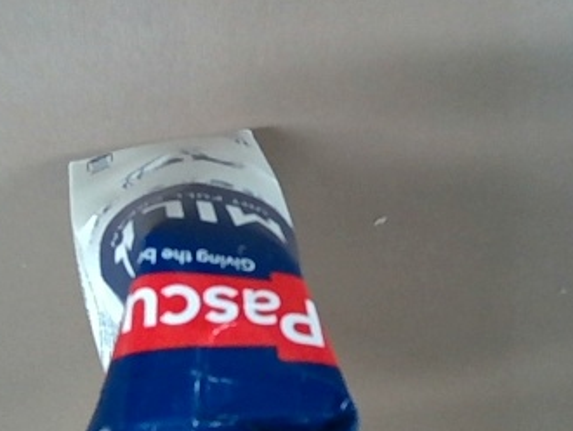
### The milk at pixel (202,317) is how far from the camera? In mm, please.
127 millimetres

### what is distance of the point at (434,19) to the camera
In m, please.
0.304 metres

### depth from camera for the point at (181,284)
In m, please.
0.138 metres

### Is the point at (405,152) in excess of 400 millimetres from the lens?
No

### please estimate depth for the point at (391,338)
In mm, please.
343 millimetres

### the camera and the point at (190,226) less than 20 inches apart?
Yes

